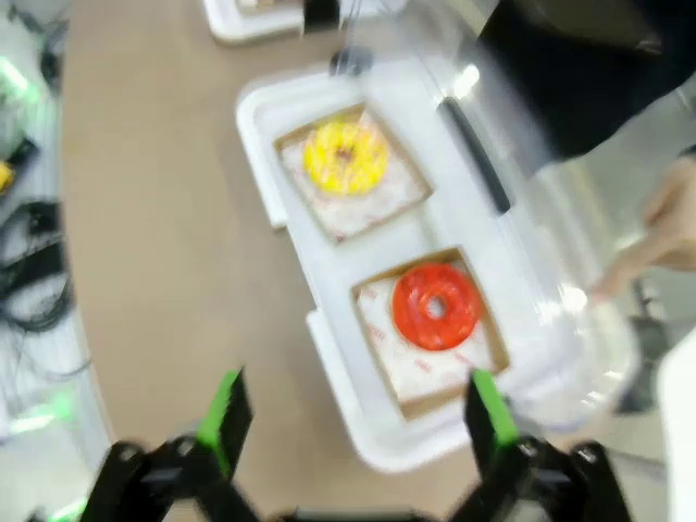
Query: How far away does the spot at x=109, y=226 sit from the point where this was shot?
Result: About 40.7 cm
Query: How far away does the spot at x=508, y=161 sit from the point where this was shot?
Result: About 27.5 cm
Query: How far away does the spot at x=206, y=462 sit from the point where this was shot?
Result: About 8.8 cm
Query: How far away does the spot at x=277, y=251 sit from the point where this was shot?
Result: About 42.3 cm
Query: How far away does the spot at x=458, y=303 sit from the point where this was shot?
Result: About 39.3 cm
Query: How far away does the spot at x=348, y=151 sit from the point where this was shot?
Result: About 42.5 cm
